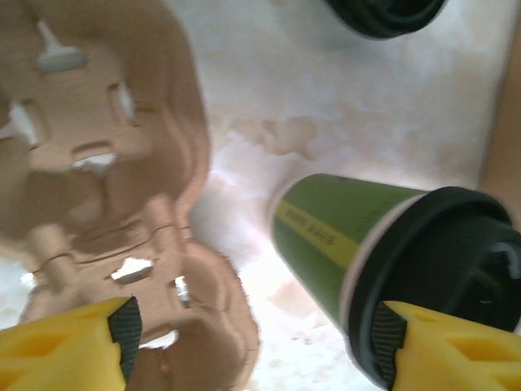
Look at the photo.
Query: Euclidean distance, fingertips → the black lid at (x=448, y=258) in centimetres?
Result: ~6.7 centimeters
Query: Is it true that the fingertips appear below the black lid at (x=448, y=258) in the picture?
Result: yes
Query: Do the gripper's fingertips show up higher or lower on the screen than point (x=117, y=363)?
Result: higher
